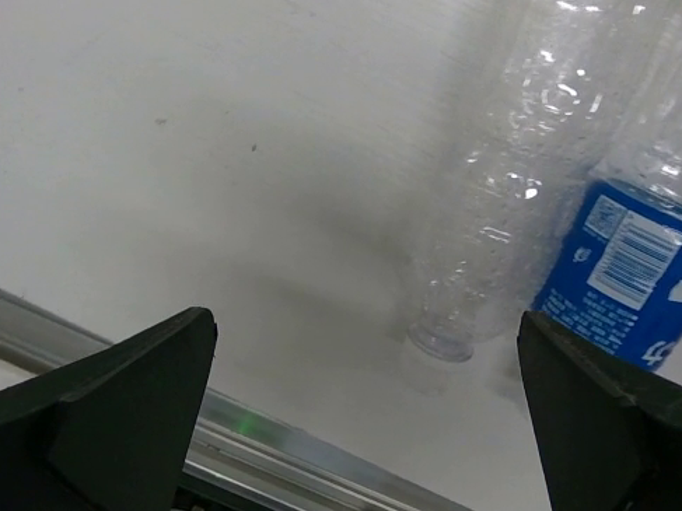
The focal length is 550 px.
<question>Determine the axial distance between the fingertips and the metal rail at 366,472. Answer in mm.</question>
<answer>26mm</answer>
